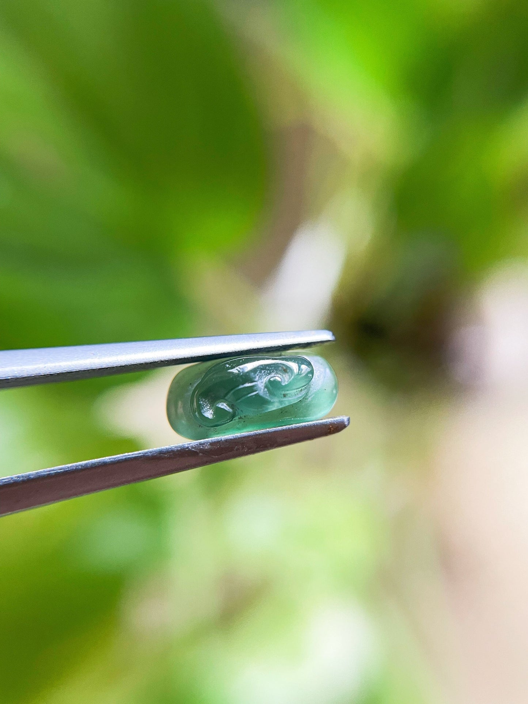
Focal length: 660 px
What's the end-to-end length of the green jadeite gemstone at [250, 395]?
11mm, roughly.
What's the camera's distance to the green jadeite gemstone at [250, 395]?
About 42mm.
